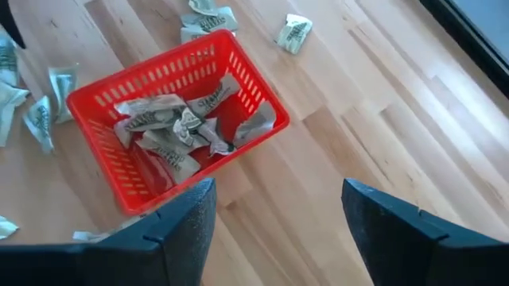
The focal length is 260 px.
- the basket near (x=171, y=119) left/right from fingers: left 9.6 cm
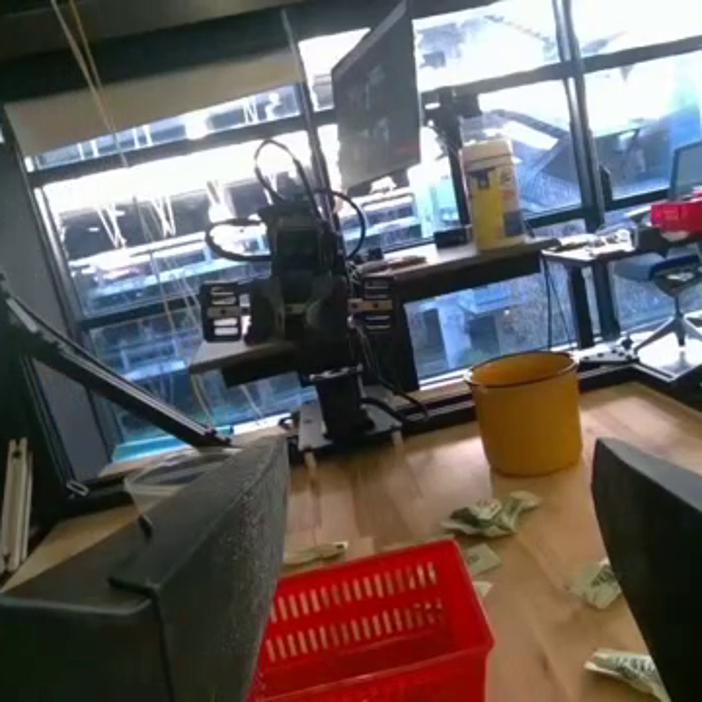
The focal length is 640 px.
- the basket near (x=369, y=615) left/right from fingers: left 2.2 cm
